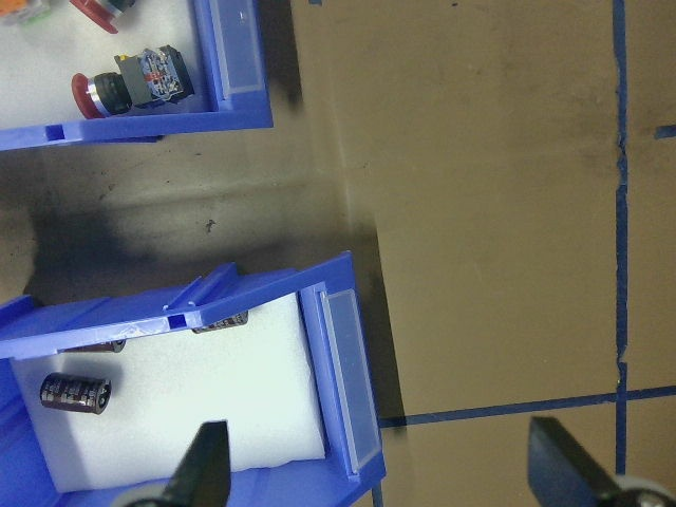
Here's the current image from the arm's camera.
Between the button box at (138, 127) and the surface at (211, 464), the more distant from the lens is the button box at (138, 127).
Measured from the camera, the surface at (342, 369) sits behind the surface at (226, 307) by 0.075 m.
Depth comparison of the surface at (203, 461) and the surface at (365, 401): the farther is the surface at (365, 401).
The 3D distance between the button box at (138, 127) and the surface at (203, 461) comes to 0.232 m.
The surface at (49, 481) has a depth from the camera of 0.425 m.
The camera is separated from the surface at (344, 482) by 0.392 m.
